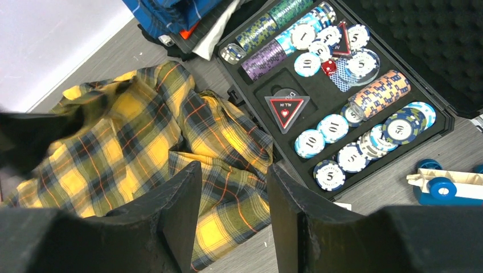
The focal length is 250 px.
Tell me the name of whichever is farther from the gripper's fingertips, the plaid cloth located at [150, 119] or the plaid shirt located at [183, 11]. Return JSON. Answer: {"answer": "plaid cloth"}
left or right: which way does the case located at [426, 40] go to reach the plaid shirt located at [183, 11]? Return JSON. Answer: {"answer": "left"}
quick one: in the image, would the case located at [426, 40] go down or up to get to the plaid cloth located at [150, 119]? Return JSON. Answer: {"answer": "down"}
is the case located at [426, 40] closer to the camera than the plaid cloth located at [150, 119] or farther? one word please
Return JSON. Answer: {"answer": "closer"}
